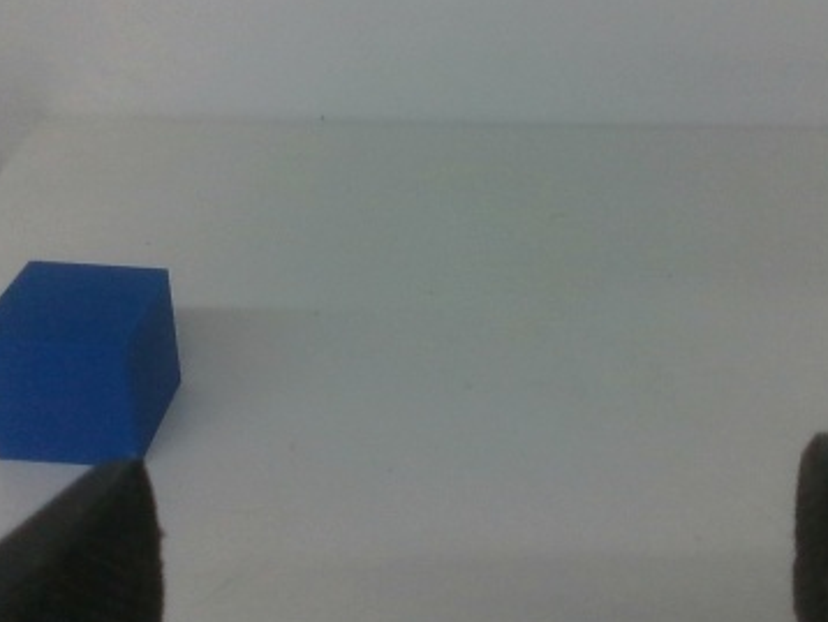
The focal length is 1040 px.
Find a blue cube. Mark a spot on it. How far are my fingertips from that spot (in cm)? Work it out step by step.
Where the fingertips would meet: at (497, 511), depth ~ 11.9 cm
Blue cube: at (79, 364), depth ~ 34.3 cm
Forward = object depth - fingertip depth = 34.3 - 11.9 = 22.4 cm
Right of the fingertips ~ -13.0 cm
Down from the fingertips ~ 0.6 cm
Straight-line distance = sqrt(forward**2 + right**2 + down**2) = sqrt(22.4**2 + (-13.0)**2 + 0.6**2) = 25.9 cm
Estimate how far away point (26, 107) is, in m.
0.631
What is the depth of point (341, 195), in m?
0.554
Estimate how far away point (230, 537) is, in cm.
33.6
